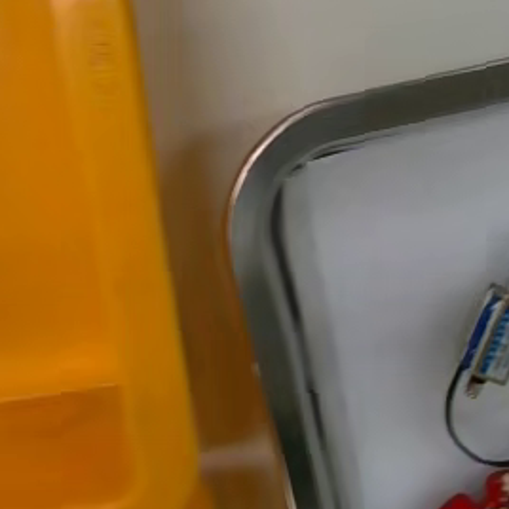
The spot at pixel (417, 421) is 0.0cm above the table.
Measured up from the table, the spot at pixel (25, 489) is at 5.3cm.
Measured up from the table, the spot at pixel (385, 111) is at 3.1cm.
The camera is 24.5cm above the table.
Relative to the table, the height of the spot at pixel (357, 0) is 0.0cm.
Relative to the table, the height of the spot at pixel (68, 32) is 6.8cm.
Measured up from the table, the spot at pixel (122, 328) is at 6.7cm.
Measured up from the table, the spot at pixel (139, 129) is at 6.8cm.
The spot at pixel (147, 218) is 6.8cm above the table.
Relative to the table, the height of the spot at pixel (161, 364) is 6.7cm.
